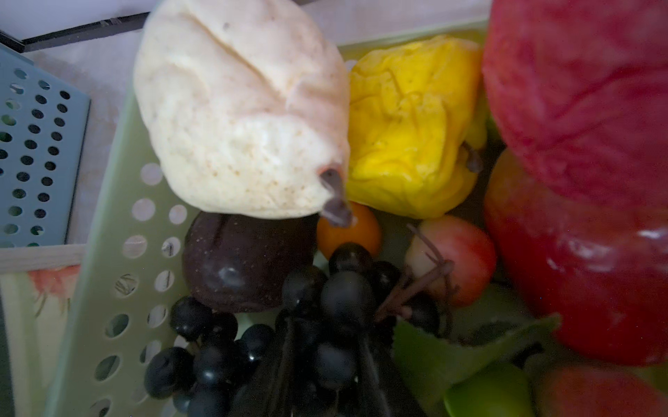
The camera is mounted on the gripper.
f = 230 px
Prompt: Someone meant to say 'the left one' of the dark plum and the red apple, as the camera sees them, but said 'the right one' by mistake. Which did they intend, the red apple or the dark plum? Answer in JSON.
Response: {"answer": "the dark plum"}

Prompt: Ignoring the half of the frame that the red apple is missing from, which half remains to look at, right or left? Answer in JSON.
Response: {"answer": "right"}

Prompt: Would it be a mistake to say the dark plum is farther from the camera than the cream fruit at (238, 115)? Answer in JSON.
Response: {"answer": "no"}

